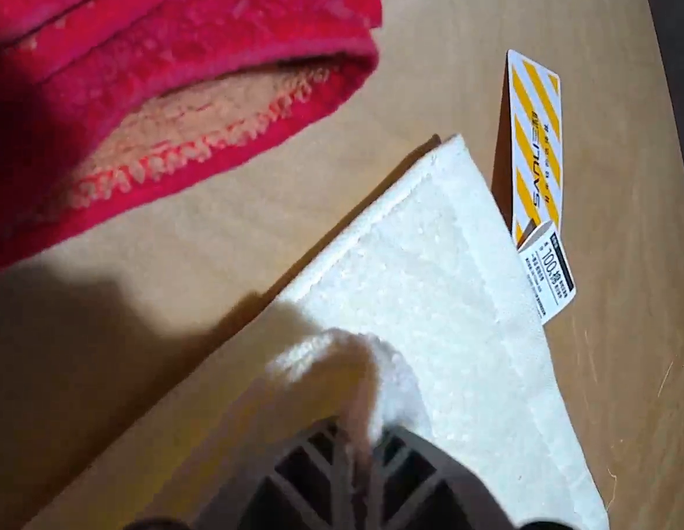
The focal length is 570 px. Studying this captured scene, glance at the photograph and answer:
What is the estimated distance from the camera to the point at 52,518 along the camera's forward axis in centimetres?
12.4

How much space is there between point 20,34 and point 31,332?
7.3cm

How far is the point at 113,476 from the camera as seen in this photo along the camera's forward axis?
13.1 centimetres

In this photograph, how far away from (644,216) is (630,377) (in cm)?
10.0

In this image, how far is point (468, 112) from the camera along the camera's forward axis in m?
0.199

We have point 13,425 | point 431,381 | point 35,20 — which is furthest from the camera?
point 431,381

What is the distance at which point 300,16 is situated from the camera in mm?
89

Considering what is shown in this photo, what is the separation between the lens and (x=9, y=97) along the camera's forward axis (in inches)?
2.84

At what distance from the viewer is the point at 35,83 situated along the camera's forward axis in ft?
0.243

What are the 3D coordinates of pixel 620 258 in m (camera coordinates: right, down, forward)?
(0.151, -0.004, 0.297)

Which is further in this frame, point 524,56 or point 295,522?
point 524,56

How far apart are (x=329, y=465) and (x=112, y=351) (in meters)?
0.062

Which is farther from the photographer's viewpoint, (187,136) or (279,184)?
(279,184)

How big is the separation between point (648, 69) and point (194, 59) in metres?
0.286

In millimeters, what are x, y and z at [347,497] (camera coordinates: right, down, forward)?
(1, 40, 96)

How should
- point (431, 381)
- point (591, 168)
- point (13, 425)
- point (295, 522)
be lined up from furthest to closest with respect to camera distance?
point (591, 168) > point (431, 381) > point (13, 425) > point (295, 522)

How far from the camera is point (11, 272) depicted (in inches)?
4.58

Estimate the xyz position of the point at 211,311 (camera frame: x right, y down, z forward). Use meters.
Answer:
(-0.034, 0.012, 0.148)

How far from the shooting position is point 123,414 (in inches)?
5.38

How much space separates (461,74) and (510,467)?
16.2 centimetres

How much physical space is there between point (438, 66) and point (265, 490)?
0.481 feet

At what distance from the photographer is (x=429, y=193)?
17.6 centimetres

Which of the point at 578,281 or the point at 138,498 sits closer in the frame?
the point at 138,498
